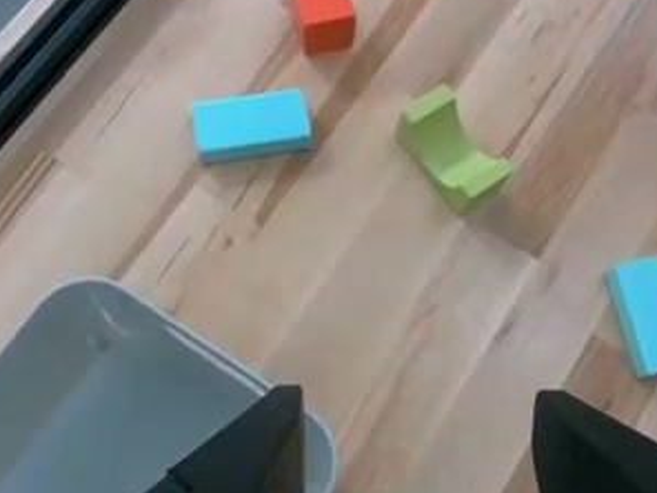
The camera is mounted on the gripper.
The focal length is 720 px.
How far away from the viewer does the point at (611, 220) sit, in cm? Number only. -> 39.7
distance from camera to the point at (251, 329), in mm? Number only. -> 374
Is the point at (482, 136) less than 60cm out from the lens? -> Yes
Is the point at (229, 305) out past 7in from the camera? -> Yes
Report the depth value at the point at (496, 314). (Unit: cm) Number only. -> 38.0
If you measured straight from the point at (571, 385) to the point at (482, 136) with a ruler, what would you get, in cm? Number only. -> 14.7
